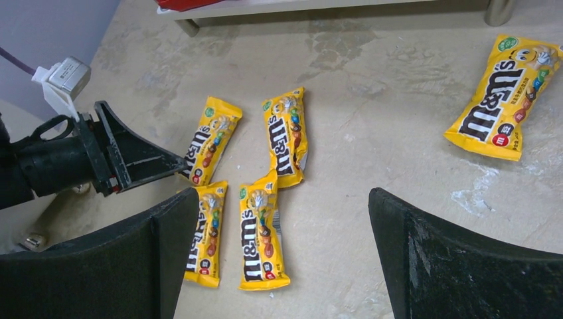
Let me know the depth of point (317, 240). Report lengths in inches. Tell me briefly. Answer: From the lens, point (317, 240) is about 12.5 inches away.
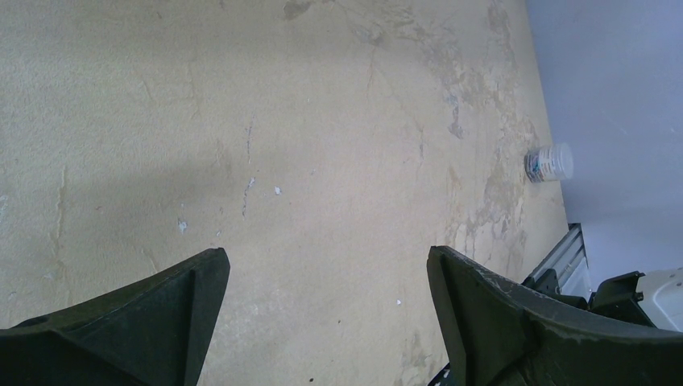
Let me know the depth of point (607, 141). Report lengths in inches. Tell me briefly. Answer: From the lens, point (607, 141) is about 25.0 inches away.
